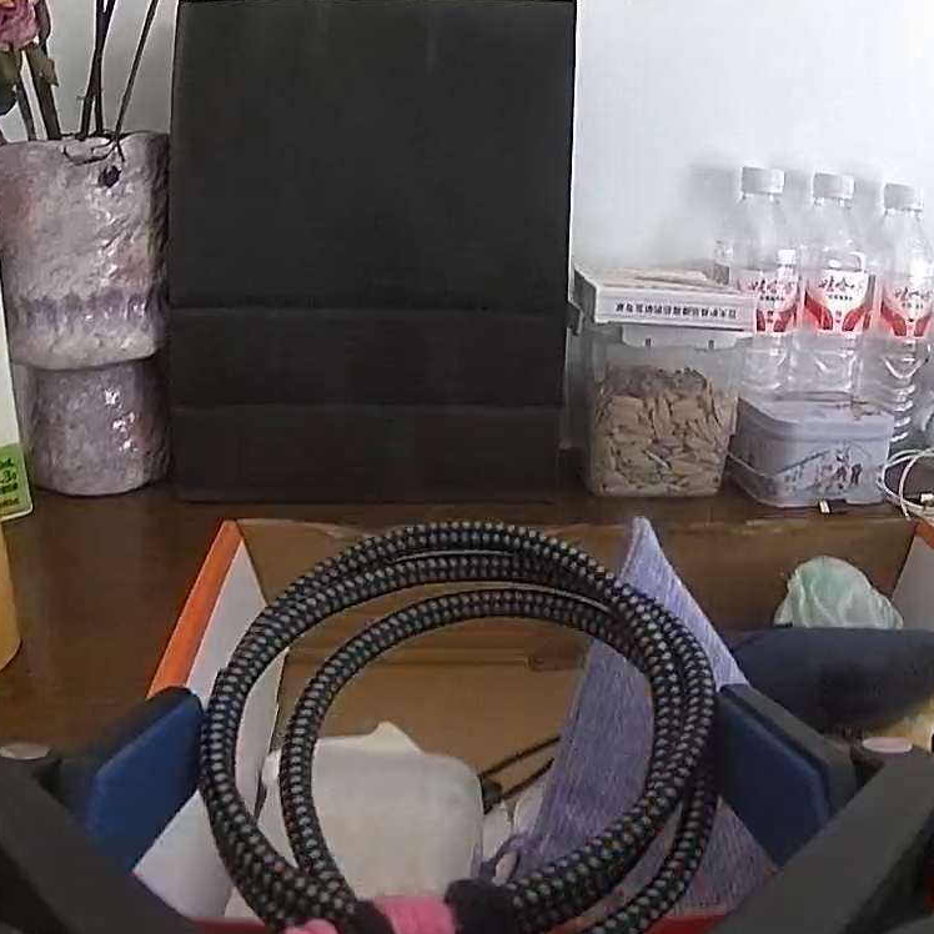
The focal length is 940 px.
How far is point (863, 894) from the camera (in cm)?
6.7
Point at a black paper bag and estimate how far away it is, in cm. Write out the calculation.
Pixel: (371, 159)
Endpoints: (171, 177), (568, 191)
Apparent size = sqrt((568 - 171)^2 + (191 - 177)^2) = 397 px
Real size: about 24.6 cm
Depth = focal length * real size / apparent size = 940 * 24.6 / 397 = 58.2 cm
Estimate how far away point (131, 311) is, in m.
0.564
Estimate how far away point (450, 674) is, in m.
0.413
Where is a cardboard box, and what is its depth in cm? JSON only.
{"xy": [488, 688], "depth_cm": 40.3}
